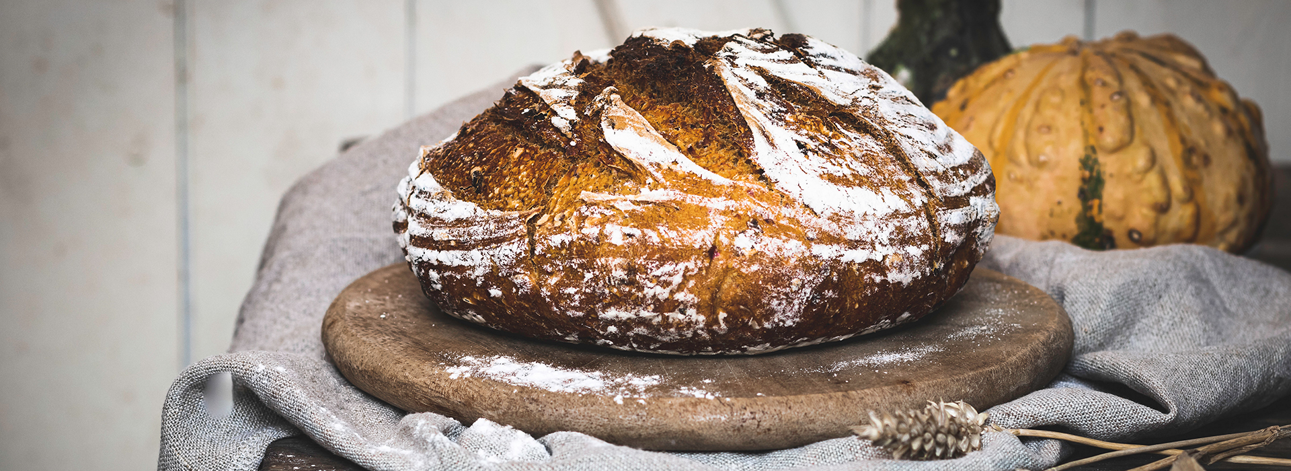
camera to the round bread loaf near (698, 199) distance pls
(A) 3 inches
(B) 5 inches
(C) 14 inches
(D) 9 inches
C
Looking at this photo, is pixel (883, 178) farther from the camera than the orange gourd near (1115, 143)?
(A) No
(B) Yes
A
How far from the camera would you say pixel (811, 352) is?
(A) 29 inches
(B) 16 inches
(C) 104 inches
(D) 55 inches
B
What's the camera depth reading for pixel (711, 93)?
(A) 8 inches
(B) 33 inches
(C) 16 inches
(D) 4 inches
C
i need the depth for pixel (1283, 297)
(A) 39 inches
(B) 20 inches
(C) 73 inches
B
